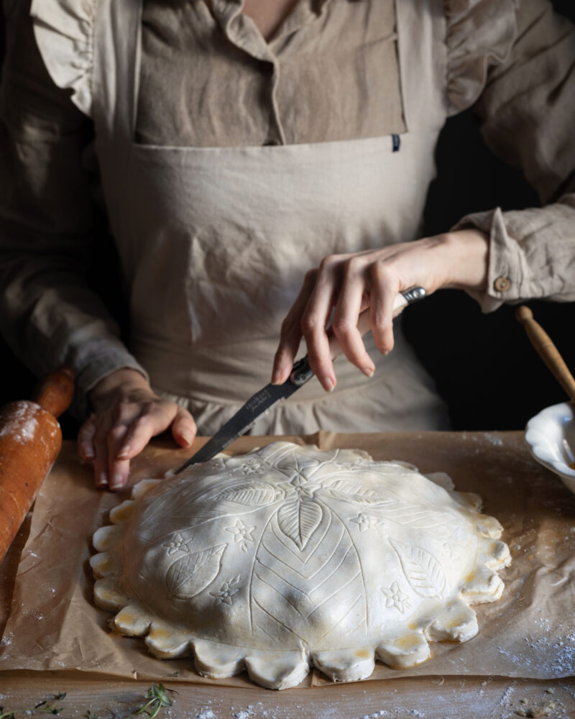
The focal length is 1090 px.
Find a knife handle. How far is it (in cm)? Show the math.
Pixel: (361, 326)
Opposite edges: (290, 377), (422, 287)
Span in pixels = √((422 − 290)² + (377 − 287)²) = 160 px
Real span ≈ 11.4 cm
Depth = focal length × real span ÷ span in pixels = 1090 × 11.4 ÷ 160 = 77.7 cm
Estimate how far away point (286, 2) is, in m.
0.877
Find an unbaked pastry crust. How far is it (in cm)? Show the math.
Pixel: (297, 565)
Opposite edges: (93, 568), (510, 559)
Span in pixels = √((510 − 93)² + (568 − 559)²) = 417 px
Real span ≈ 26.0 cm
Depth = focal length × real span ÷ span in pixels = 1090 × 26.0 ÷ 417 = 68.0 cm
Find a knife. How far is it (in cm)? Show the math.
Pixel: (284, 390)
Opposite edges: (170, 472), (420, 287)
Span in pixels = √((420 − 170)² + (472 − 287)²) = 311 px
Real span ≈ 22.2 cm
Depth = focal length × real span ÷ span in pixels = 1090 × 22.2 ÷ 311 = 77.8 cm
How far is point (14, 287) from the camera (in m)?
0.956
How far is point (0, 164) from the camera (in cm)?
94.8
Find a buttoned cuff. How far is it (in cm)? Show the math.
Pixel: (498, 260)
Opposite edges: (487, 211), (505, 301)
Span in pixels = √((505 − 487)² + (301 − 211)²) = 92 px
Real span ≈ 7.1 cm
Depth = focal length × real span ÷ span in pixels = 1090 × 7.1 ÷ 92 = 84.1 cm
